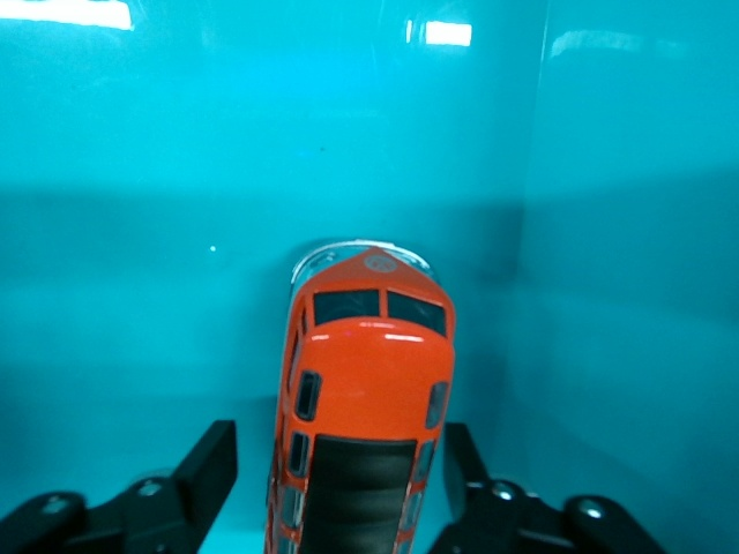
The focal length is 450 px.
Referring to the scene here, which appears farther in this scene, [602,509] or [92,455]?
[92,455]

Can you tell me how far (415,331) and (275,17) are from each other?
104 mm

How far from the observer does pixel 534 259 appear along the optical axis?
0.161 metres

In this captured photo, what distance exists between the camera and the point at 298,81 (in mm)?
142

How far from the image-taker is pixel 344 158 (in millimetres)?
151

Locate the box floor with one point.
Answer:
(139,290)

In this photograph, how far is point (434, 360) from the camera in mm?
118

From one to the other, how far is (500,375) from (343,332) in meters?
0.098

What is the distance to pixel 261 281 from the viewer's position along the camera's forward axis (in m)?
0.161

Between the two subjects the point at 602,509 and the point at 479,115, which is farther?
the point at 479,115

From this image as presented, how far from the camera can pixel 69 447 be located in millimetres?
172

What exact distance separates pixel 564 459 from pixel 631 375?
46 mm

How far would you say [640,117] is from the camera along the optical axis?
0.114 m

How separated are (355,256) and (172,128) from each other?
7.1 cm

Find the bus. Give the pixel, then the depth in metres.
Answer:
(367, 381), 0.116 metres

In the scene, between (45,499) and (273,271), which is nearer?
(45,499)

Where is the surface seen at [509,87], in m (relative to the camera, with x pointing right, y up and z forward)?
(0.046, 0.065, 0.149)

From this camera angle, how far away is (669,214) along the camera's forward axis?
0.108m

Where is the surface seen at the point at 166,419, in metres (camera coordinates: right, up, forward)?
(-0.080, -0.055, 0.173)
